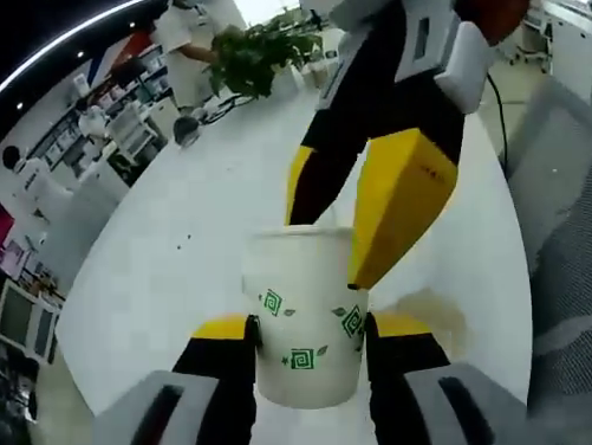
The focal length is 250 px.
Let me know the depth of the surface at x=273, y=369. Answer in meters.
Answer:
Around 0.09 m.
Compare the depth of the surface at x=364, y=376 and the surface at x=135, y=147; which is closer to the camera?
Answer:
The surface at x=364, y=376 is the nearer one.
Estimate the camera's range to the surface at x=114, y=70. Answer in meters.
Answer:
Somewhere near 2.43 m.
What distance is there between the surface at x=114, y=70 and the surface at x=212, y=344, in meters?
Answer:
Roughly 4.20 m in a straight line.
What's the difference between how far the surface at x=112, y=148 is and how far the surface at x=212, y=344 is from the camera, in meters?
Answer:
About 2.08 m further away.
What is the direct line distance between the surface at x=273, y=369 and the surface at x=364, y=376, in meters?
Answer:
~0.19 m
Tell me if the surface at x=143, y=38 is nearer to the camera than 9 m.
Answer:
Yes.
How far is the surface at x=143, y=38 to the surface at x=135, y=147, in meters?
Answer:
roughly 4.05 m
